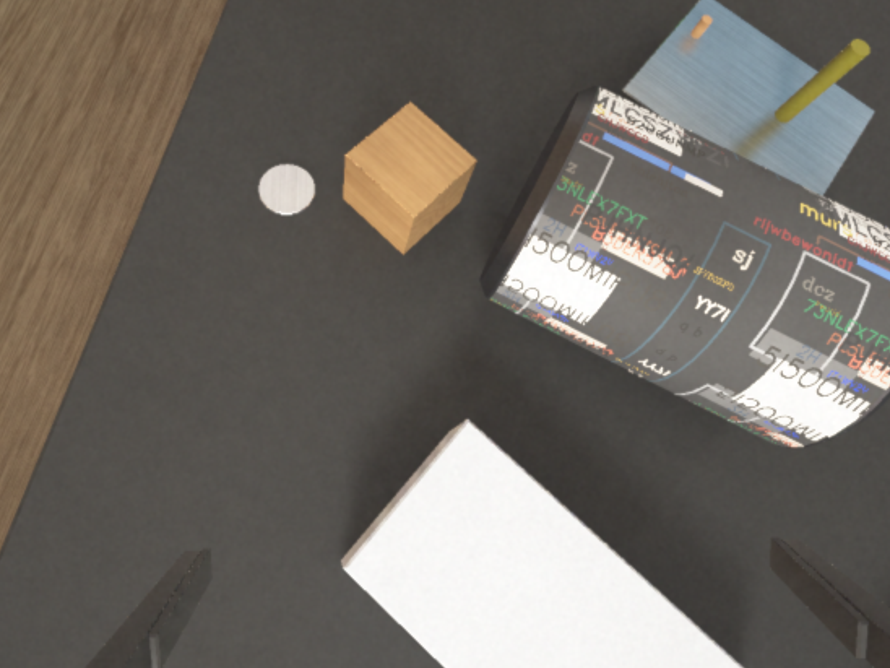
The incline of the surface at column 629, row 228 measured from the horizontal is 29°.
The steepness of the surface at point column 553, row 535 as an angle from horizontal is 0°.
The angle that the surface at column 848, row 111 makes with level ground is 0°.
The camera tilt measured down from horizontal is 72°.
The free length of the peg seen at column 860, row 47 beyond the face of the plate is 39 mm.
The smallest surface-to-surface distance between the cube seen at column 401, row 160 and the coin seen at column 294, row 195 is 10 mm.
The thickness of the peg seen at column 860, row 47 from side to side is 7 mm.
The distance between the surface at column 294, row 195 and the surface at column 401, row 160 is 46 mm.
